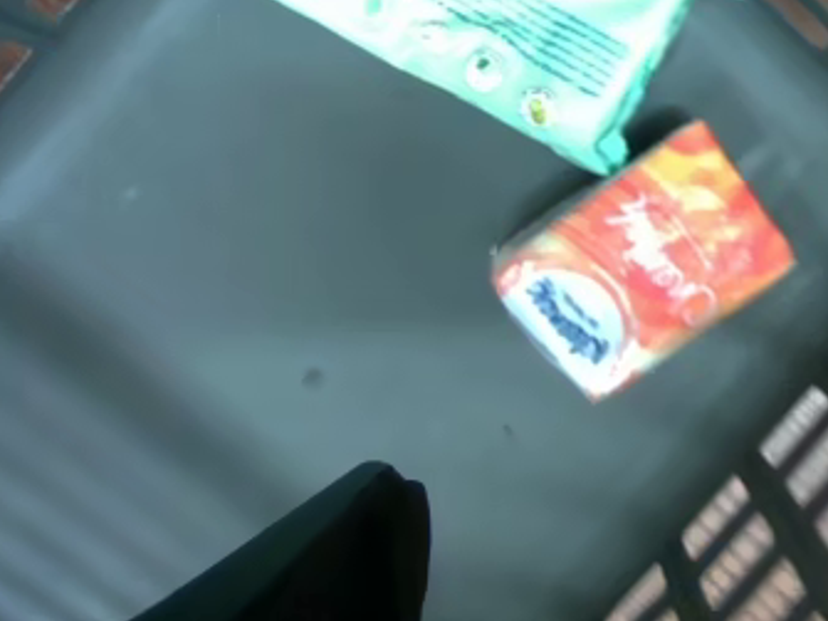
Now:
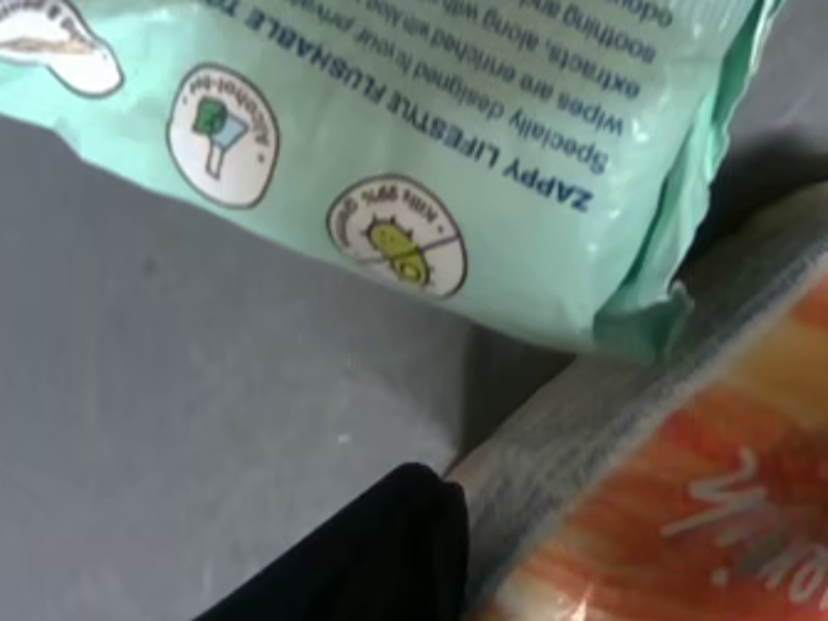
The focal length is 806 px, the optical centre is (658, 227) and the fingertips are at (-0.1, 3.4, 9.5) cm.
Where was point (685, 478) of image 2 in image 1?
[619, 201]
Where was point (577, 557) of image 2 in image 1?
[574, 226]
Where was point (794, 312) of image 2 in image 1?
[667, 145]
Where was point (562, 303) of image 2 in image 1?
[586, 130]
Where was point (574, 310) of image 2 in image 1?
[589, 133]
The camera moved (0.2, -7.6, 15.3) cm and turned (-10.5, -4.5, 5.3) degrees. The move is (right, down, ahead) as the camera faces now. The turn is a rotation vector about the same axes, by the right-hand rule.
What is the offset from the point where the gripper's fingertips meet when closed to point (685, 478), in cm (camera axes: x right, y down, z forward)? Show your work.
Match in image 1: (619, 201)
Lens distortion: small
Corrected for the turn = (619, 201) rotated by (10.5, 4.5, -5.3) degrees = (673, 52)
Parallax in y = 52 - 478 = -426 px
Pixels from centre = 52 - 227 = -175 px
Depth = (focal length * move down - pixels from centre * move ahead) / parallax = (806 * (-7.6) - (-175) * 15.3) / (-426) = (-6125.6 - (-2677.5)) / (-426) = -3448.1 / (-426) = 8.1 cm
Right of the camera = (x - centre x) * depth / focal length = (685 - 658) * 8.1 / 806 = 0.3 cm
Down from the camera = (y - centre y) * depth / focal length = (478 - 227) * 8.1 / 806 = 2.5 cm
Offset = (right, down, depth) - fingertips = (0.3, 2.5, 8.1) - (-0.1, 3.4, 9.5) = (0.4, -0.9, -1.4) cm
If I closed now, would that point be between the fingertips? maybe
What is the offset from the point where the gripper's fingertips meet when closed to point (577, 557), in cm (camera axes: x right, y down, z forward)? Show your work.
Match in image 1: (574, 226)
Lens distortion: small
Corrected for the turn = (574, 226) rotated by (10.5, 4.5, -5.3) degrees = (630, 82)
Parallax in y = 82 - 557 = -475 px
Pixels from centre = 82 - 227 = -145 px
Depth = (focal length * move down - pixels from centre * move ahead) / parallax = (806 * (-7.6) - (-145) * 15.3) / (-475) = (-6125.6 - (-2218.5)) / (-475) = -3907.1 / (-475) = 8.2 cm
Right of the camera = (x - centre x) * depth / focal length = (577 - 658) * 8.2 / 806 = -0.8 cm
Down from the camera = (y - centre y) * depth / focal length = (557 - 227) * 8.2 / 806 = 3.4 cm
Offset = (right, down, depth) - fingertips = (-0.8, 3.4, 8.2) - (-0.1, 3.4, 9.5) = (-0.7, 0.0, -1.3) cm
If I closed now, would that point be between the fingertips? yes
